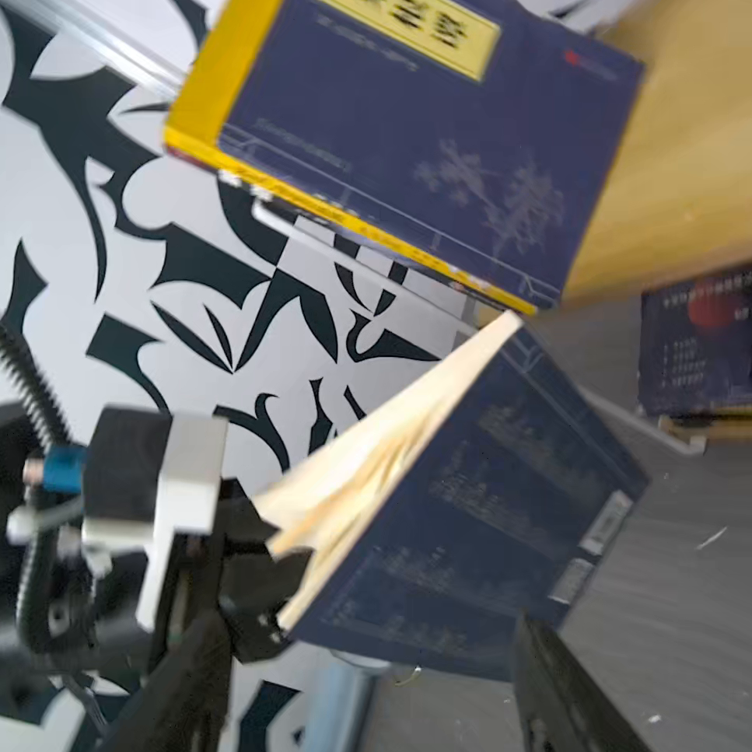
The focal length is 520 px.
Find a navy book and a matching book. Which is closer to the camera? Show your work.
Navy book: at (459, 512), depth ≈ 18.0 cm
Matching book: at (381, 91), depth ≈ 25.5 cm
Comparison: 18.0 < 25.5
Closer: navy book
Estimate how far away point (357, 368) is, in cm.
80.4
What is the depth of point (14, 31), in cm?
67.9
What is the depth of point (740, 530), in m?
0.346
